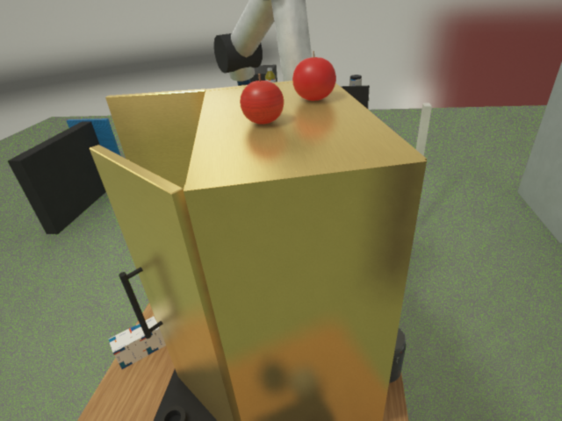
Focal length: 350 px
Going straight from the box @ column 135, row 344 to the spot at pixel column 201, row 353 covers 0.331 metres.
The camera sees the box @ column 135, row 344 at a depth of 0.788 metres.
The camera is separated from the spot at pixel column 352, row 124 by 0.482 metres.
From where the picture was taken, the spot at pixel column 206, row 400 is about 0.667 metres away.
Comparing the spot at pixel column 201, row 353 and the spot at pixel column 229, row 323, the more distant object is the spot at pixel column 201, row 353.
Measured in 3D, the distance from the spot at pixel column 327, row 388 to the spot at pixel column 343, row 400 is 0.055 metres.
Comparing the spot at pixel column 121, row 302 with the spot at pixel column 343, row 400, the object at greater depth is the spot at pixel column 121, row 302.
